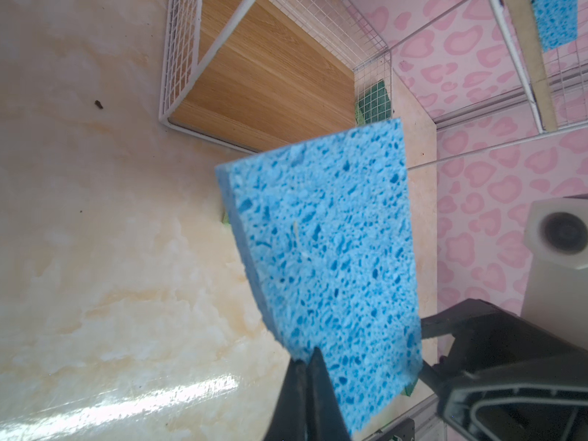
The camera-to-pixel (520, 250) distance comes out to 23 inches.
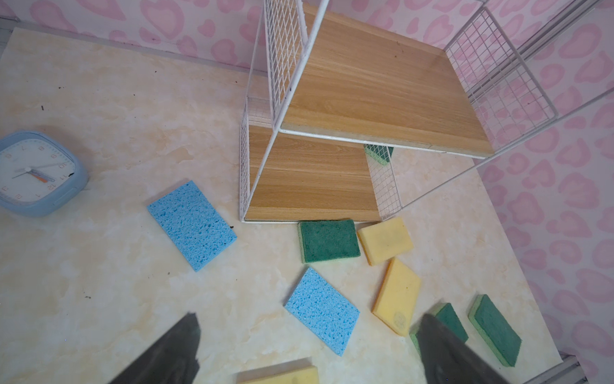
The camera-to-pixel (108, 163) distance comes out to 15 inches.
